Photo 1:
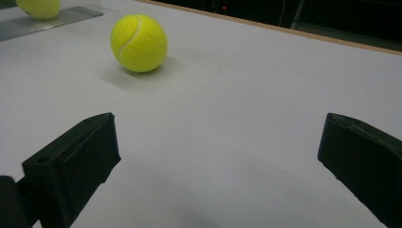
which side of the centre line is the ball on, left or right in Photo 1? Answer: Left.
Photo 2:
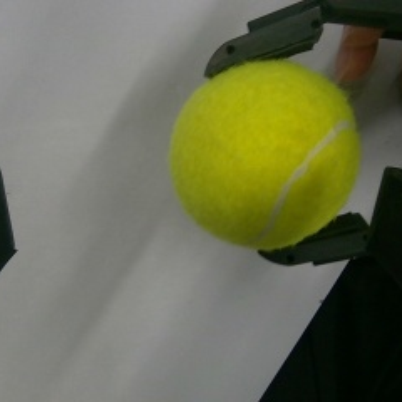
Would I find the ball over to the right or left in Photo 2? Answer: Right.
